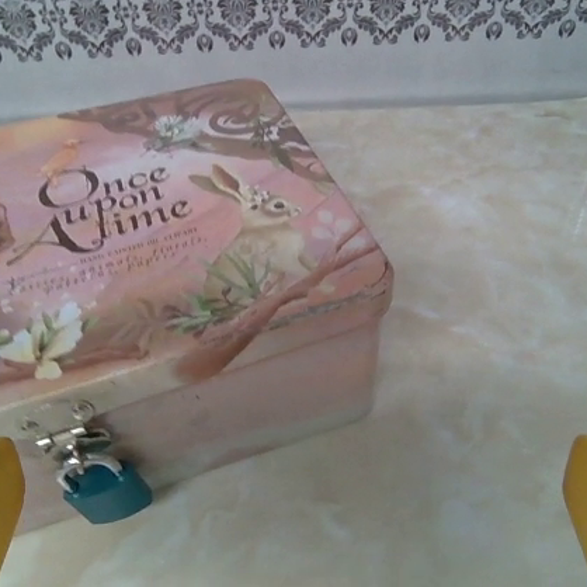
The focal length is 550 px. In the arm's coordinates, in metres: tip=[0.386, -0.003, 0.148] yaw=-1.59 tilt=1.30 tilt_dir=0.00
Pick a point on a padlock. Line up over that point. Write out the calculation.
Padlock: at (106, 486)
Spot straight below the gripper: below the picture
Offset right in the picture: about -0.072 m
Offset up in the picture: about 0.046 m
Picture right, in the arm's axes = (cos(yaw), sin(yaw)) = (cos(-1.59), sin(-1.59)) = (-0.019, -1.000)
Picture up, in the arm's axes = (-sin(yaw), cos(yaw)) = (1.000, -0.019)
Move = offset right * picture right + offset up * picture up = -0.072 * (-0.019, -1.000) + 0.046 * (1.000, -0.019) = (0.047, 0.071) m
Target = tip + move = (0.386, -0.003) + (0.047, 0.071) = (0.433, 0.068) m
Length of the move = sqrt(0.047^2 + 0.071^2) = 0.085 m
Lined up already (within 0.02 m)? 0.085 >= 0.02, so no
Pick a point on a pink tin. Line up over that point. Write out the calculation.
Pink tin: at (122, 280)
Spot straight below the gripper: below the picture
Offset right in the picture: about -0.065 m
Offset up in the picture: about 0.099 m
Picture right, in the arm's axes = (cos(yaw), sin(yaw)) = (cos(-1.59), sin(-1.59)) = (-0.019, -1.000)
Picture up, in the arm's axes = (-sin(yaw), cos(yaw)) = (1.000, -0.019)
Move = offset right * picture right + offset up * picture up = -0.065 * (-0.019, -1.000) + 0.099 * (1.000, -0.019) = (0.100, 0.063) m
Target = tip + move = (0.386, -0.003) + (0.100, 0.063) = (0.486, 0.060) m
Length of the move = sqrt(0.100^2 + 0.063^2) = 0.118 m
Lined up already (within 0.02 m)? 0.118 >= 0.02, so no
